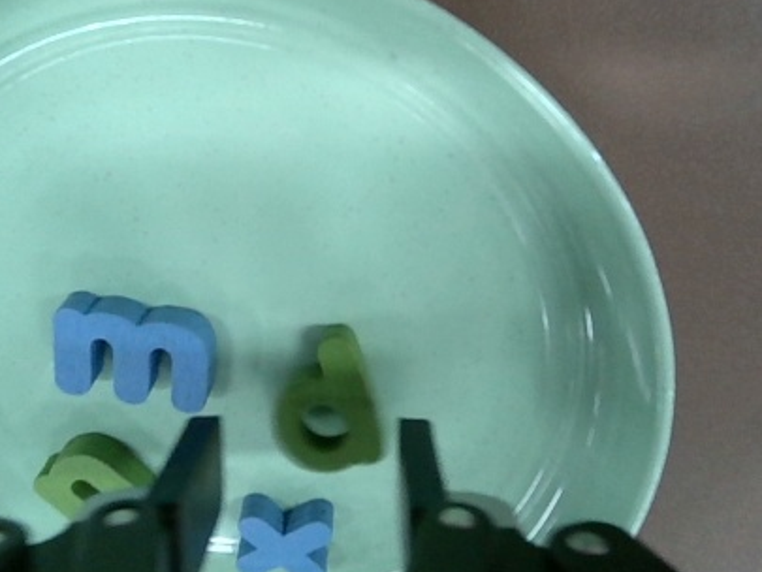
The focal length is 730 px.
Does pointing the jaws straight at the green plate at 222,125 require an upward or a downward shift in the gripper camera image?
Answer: Up
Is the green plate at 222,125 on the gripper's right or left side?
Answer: Left
